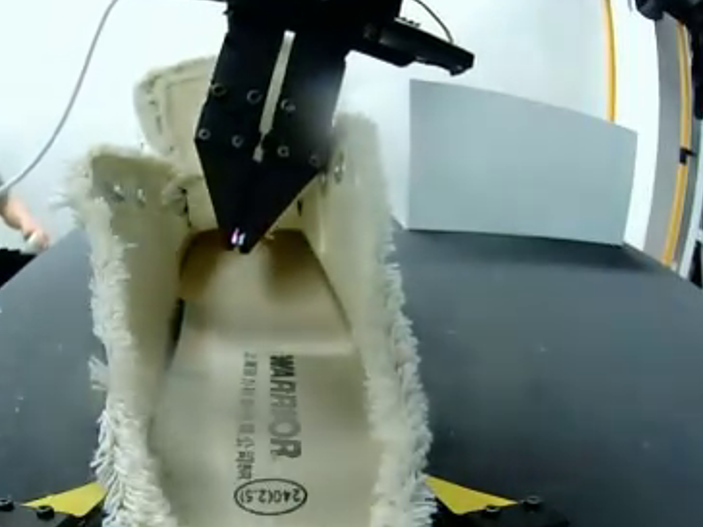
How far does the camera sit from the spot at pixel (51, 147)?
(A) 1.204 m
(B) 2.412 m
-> A
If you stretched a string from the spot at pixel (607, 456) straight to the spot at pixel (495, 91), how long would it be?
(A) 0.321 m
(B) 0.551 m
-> A
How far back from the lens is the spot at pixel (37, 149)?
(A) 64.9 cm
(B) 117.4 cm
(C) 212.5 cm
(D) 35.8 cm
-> B
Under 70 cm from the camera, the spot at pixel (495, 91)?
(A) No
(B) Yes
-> B
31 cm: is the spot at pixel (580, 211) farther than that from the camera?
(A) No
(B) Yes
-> B
